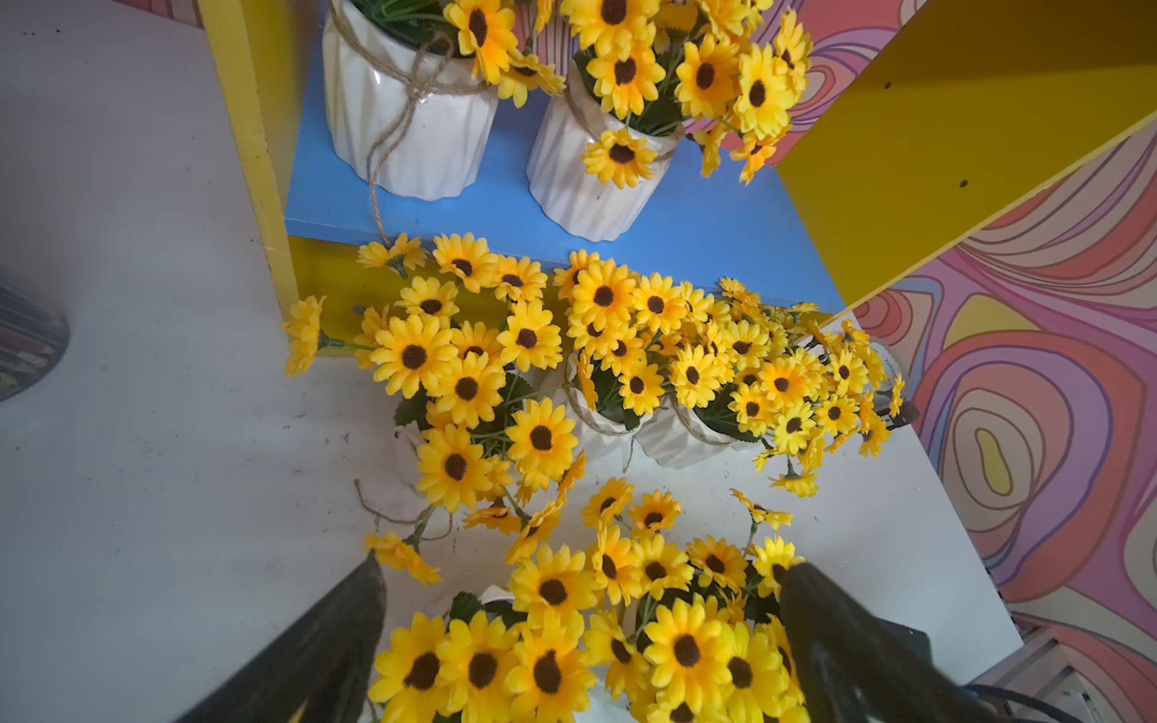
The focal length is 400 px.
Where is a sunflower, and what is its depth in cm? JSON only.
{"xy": [616, 159], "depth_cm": 19.9}
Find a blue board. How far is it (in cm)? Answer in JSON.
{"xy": [713, 227], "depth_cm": 38.0}
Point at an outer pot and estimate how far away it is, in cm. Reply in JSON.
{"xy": [431, 167], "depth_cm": 23.1}
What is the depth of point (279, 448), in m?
0.281
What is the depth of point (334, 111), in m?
0.214
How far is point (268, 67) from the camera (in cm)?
16.6
